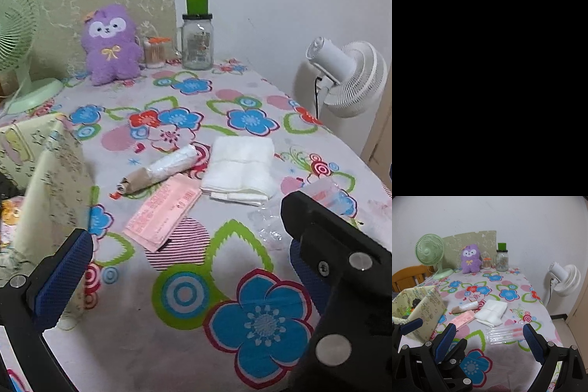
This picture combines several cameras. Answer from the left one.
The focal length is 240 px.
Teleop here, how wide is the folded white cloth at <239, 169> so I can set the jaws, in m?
Around 0.069 m
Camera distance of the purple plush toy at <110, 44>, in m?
Around 0.493 m
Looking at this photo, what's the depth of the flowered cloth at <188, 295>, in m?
Around 0.168 m
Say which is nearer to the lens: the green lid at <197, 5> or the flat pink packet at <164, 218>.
The flat pink packet
